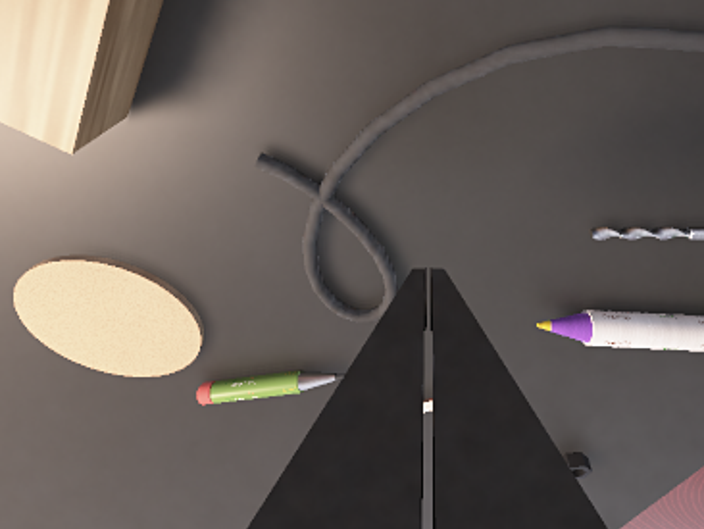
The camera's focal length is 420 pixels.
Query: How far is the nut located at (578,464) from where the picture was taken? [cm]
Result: 31.3cm from the camera.
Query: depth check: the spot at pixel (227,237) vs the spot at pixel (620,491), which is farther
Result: the spot at pixel (620,491)
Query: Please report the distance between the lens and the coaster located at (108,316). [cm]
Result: About 26.1cm from the camera.
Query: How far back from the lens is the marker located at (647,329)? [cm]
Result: Roughly 20.3cm.
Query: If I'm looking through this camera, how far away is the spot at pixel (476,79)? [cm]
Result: That's 14.5cm.
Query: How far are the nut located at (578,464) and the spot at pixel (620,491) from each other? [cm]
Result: That's roughly 8.4cm.
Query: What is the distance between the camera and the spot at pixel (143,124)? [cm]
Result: Approximately 18.0cm.
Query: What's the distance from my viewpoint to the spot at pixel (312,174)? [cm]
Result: That's 18.5cm.
